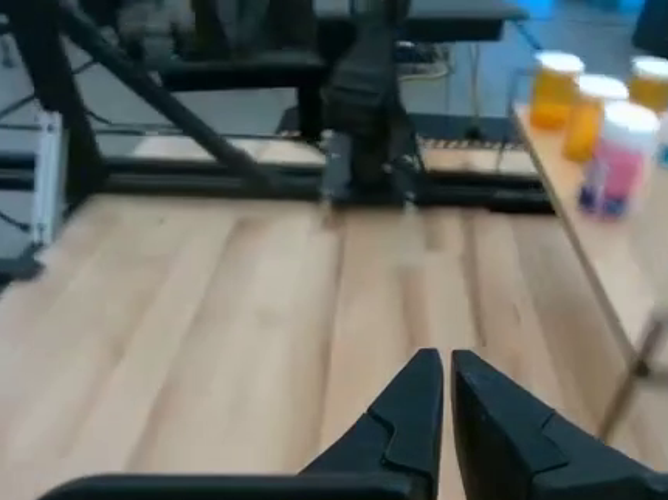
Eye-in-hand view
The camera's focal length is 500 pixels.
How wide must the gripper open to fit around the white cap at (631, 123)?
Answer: roughly 3.8 centimetres
